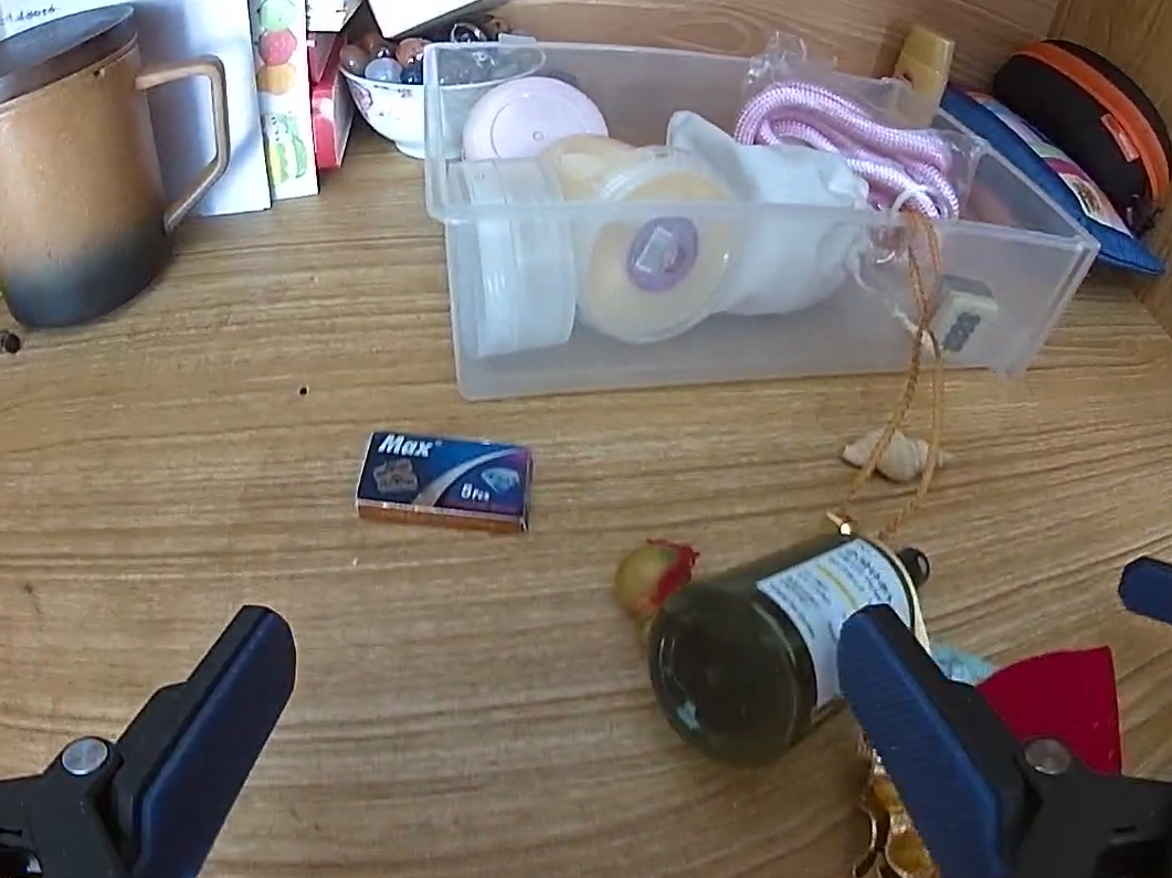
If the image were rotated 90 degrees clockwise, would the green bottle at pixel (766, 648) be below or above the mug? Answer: Below
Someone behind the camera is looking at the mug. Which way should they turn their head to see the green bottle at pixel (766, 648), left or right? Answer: Right
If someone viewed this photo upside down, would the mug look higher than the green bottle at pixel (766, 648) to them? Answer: No
